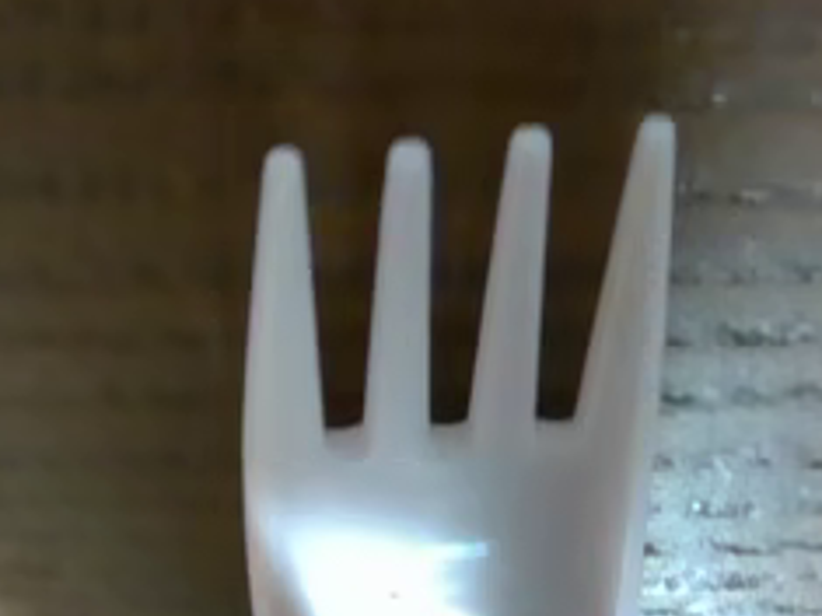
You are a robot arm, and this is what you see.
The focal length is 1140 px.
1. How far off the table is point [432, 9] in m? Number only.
0.000
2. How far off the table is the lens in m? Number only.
0.059
